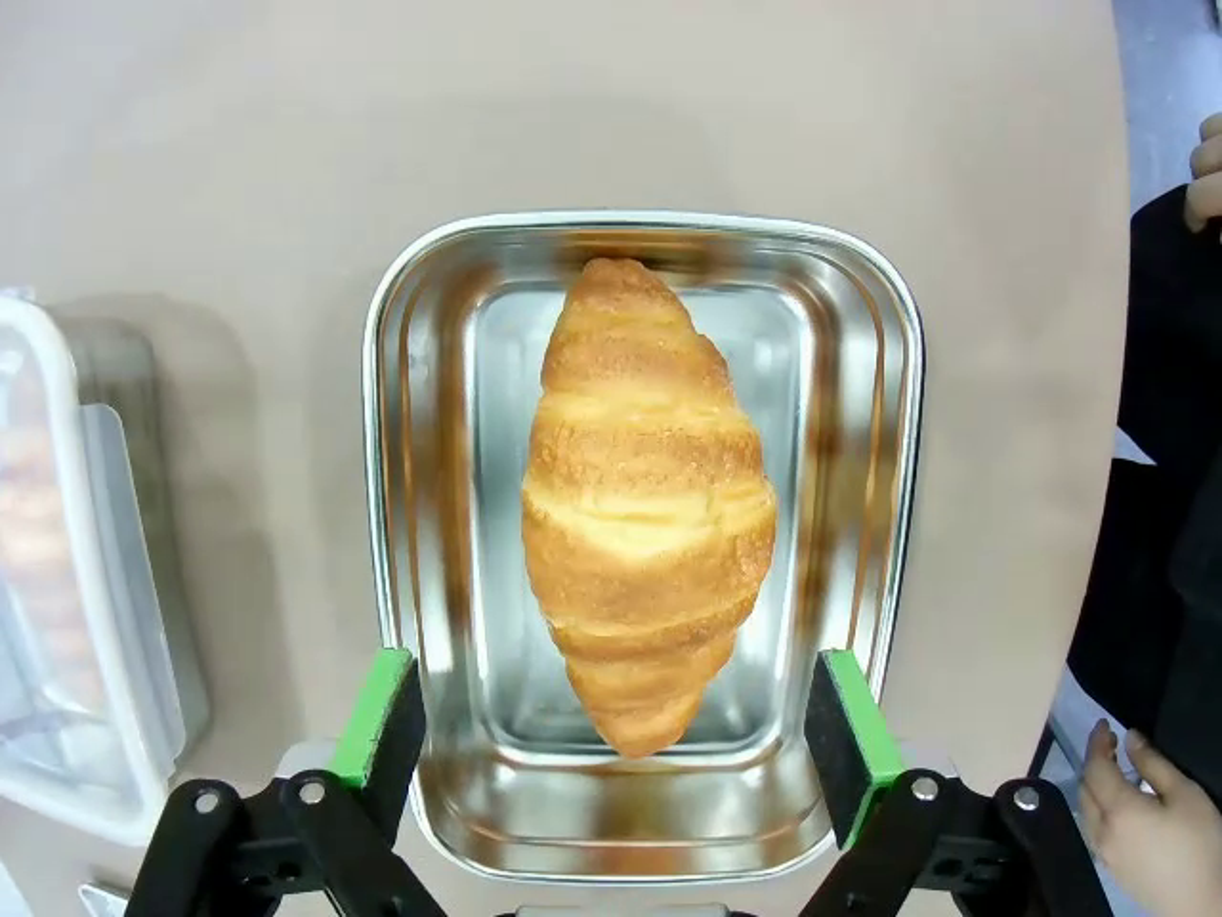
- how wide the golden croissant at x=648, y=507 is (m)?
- 0.064 m
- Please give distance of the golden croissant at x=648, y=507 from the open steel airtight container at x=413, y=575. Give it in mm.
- 63 mm
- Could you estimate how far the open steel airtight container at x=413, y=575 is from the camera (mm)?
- 171 mm
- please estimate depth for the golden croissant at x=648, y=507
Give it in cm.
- 16.0 cm
